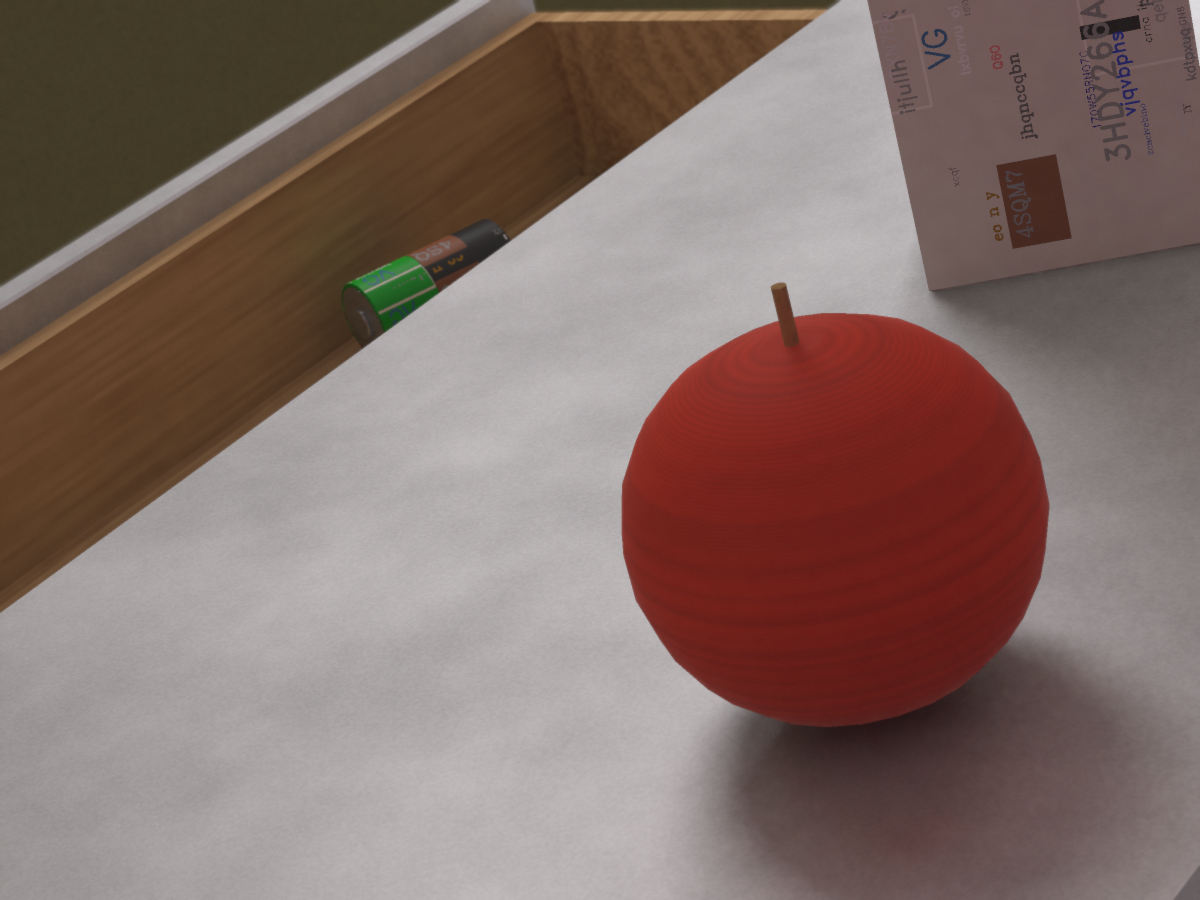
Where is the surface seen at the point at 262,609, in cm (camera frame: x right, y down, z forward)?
(-6.6, 3.1, 56.9)

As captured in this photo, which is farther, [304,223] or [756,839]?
[304,223]

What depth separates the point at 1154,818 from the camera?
436 mm

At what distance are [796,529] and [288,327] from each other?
455mm

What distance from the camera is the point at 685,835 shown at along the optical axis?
1.517 ft

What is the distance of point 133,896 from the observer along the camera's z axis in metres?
0.486

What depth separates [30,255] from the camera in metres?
3.714

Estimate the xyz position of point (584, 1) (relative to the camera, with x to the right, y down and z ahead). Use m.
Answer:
(-0.020, -0.575, 3.733)

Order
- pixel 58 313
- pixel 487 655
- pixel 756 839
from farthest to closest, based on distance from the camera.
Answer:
pixel 58 313 > pixel 487 655 > pixel 756 839

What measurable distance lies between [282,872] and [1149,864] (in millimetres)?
144

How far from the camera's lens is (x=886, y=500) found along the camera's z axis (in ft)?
1.451

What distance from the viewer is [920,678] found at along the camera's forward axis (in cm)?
45.5

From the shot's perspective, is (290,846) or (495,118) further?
(495,118)

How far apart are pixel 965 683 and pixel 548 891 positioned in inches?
3.11

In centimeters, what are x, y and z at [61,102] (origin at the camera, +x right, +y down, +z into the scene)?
(-67.4, -43.5, 364.6)

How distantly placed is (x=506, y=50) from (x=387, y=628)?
429 millimetres

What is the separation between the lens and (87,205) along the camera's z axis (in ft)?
12.151

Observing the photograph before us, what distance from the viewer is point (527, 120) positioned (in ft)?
3.139

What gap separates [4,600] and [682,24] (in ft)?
0.943

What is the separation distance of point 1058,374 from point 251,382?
0.350 m

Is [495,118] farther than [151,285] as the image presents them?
Yes

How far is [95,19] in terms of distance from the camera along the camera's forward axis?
3.614 meters

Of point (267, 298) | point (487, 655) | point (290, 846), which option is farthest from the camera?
point (267, 298)
